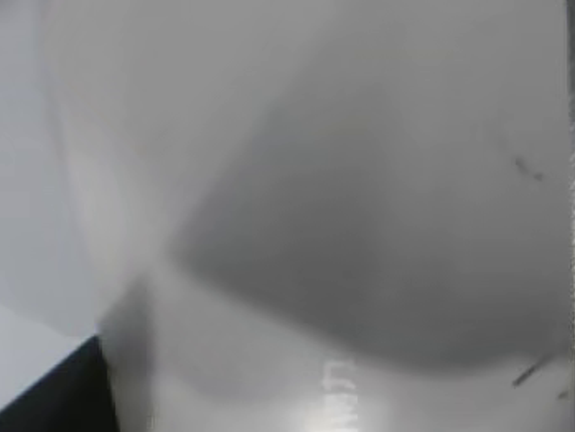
Estimate the distance that separates the eraser at (323, 262) and the surface at (10, 178). Tell me briefly.
Somewhere around 6.4 cm.
From this vantage point, how far off is the eraser at (323, 262)? Answer in a sentence.
I'd say 10.0 cm.
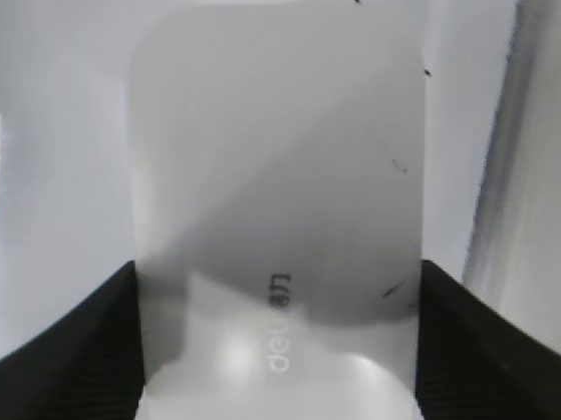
Estimate the distance that separates the eraser at (275, 197) and the surface at (452, 102). Tell me briefly.
Somewhere around 20.2 cm.
From this vantage point, how far off is the eraser at (275, 197)? Answer in a sentence.
I'd say 10.1 cm.
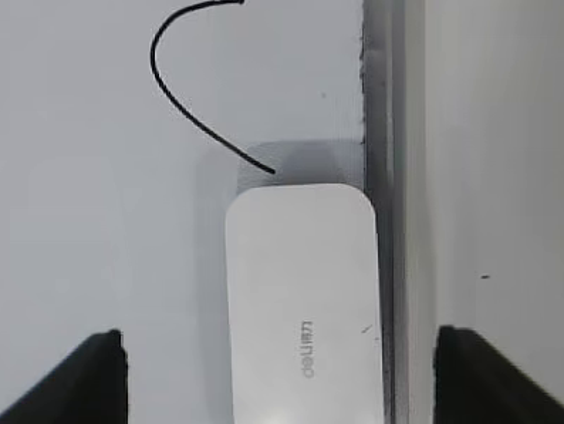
Estimate the distance that separates the surface at (462, 266) and the surface at (287, 131). Tell me briefly.
Somewhere around 10.0 cm.
From this vantage point, how far off is the surface at (68, 295)? Answer in a sentence.
I'd say 31.0 cm.
